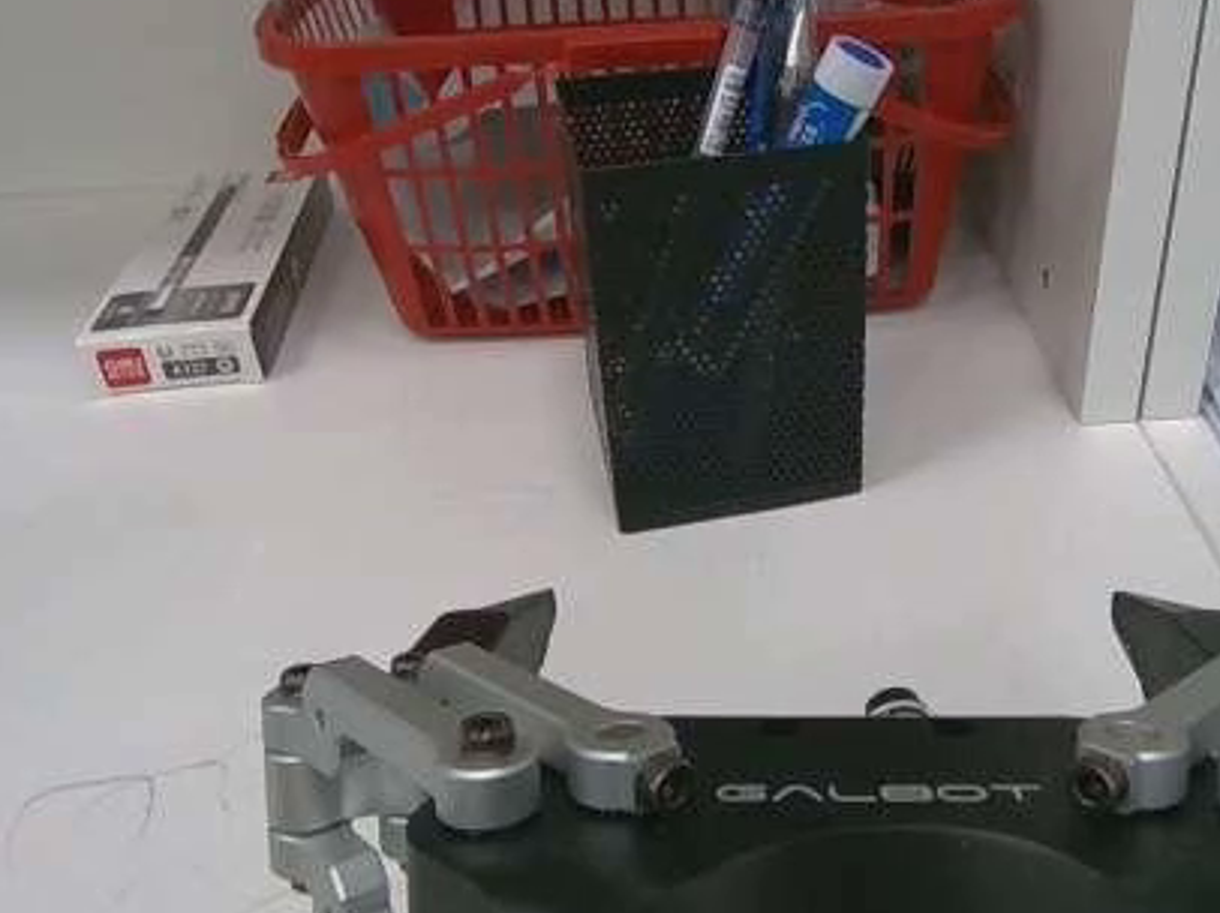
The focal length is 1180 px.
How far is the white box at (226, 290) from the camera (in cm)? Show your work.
Actual size ≈ 6.4 cm
Opposite edges: (135, 257), (293, 315)
Size in the image = sqrt((293 - 135)^2 + (315 - 257)^2) = 168 px
Distance from the camera = focal length * actual size / size in the image = 1180 * 6.4 / 168 = 45.0 cm
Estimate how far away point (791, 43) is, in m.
0.325
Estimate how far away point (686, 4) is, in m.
0.514
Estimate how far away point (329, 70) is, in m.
0.348
